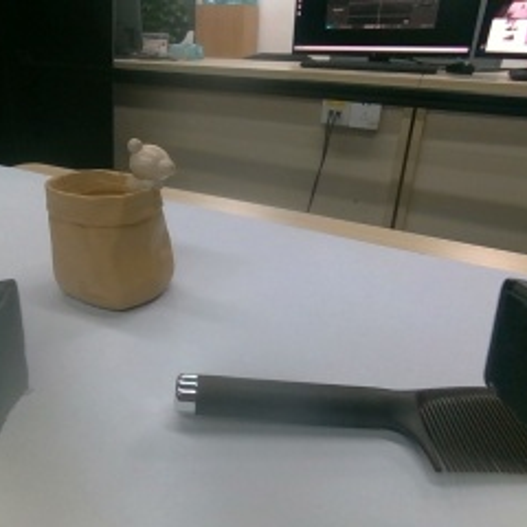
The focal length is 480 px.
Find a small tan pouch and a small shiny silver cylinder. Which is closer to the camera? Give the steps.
Small tan pouch: pixel (110, 240), depth ≈ 29.6 cm
Small shiny silver cylinder: pixel (187, 378), depth ≈ 22.8 cm
Comparison: 22.8 < 29.6
Answer: small shiny silver cylinder
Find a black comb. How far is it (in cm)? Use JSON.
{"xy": [471, 433], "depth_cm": 21.4}
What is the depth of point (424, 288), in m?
0.353
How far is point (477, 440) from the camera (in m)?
0.211
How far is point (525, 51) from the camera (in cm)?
145.3
